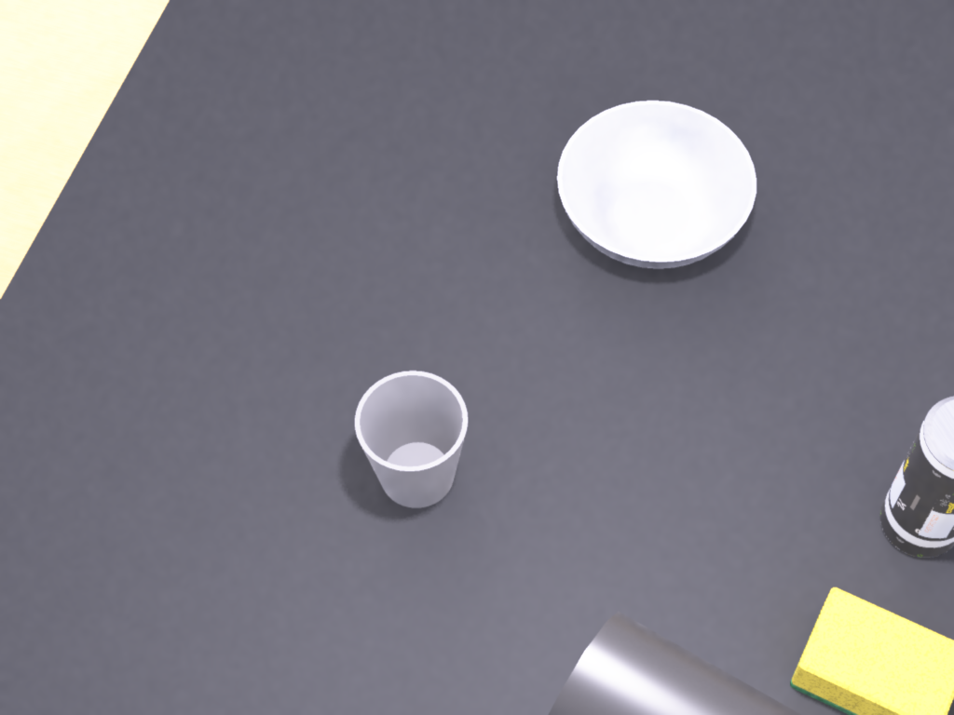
So how far away from us is the cup at pixel 413,436 in this picture?
a) 107.6 cm
b) 319.5 cm
c) 154.6 cm
d) 222.3 cm
a
So how far away from us is the bowl at pixel 656,183 in this picture?
a) 118.7 cm
b) 55.3 cm
c) 12.0 cm
d) 25.8 cm
a
Estimate how far from the lens point 101,452 is.
a) 108.6 cm
b) 207.8 cm
a
Measure how far the cup at pixel 413,436 and the bowl at pixel 656,183 are from each other.
a) 57.0 cm
b) 27.9 cm
b
In the actual world, point 101,452 is how far from point 359,355?
a) 19.1 cm
b) 40.4 cm
c) 4.2 cm
d) 9.0 cm
a
